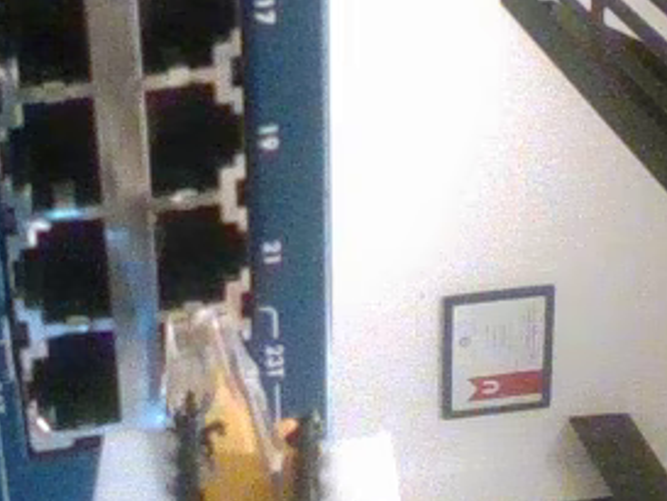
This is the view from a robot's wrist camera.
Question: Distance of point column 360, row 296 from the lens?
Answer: Approximately 163.3 inches.

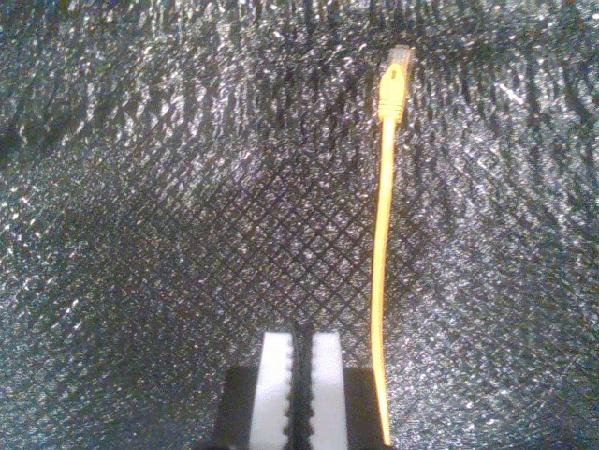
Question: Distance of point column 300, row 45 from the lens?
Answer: Approximately 11.3 inches.

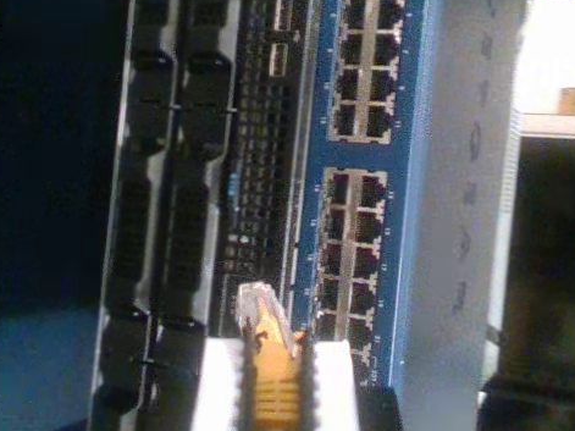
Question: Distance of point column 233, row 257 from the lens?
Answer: Approximately 11.9 inches.

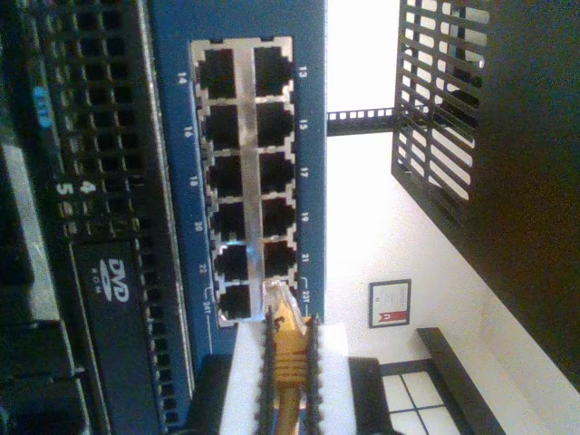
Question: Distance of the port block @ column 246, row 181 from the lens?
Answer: Approximately 6.1 inches.

